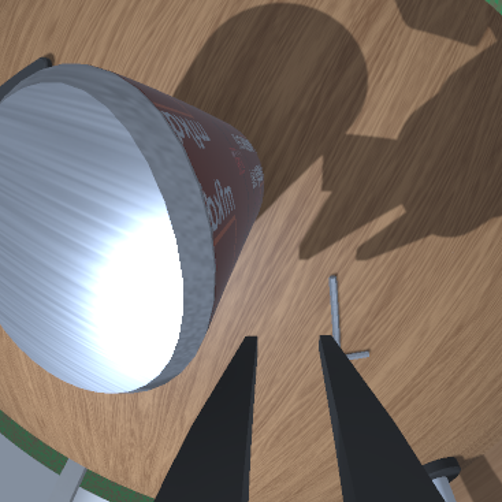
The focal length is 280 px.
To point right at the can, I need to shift 2.9 cm left and 6.6 cm up.
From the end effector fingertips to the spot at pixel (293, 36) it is 14.9 cm.
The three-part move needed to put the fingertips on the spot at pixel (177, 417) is 10.0 cm left, 13.9 cm down and 5.3 cm forward.
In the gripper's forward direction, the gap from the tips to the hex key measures 4.7 cm.
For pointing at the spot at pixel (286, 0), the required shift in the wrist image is up.
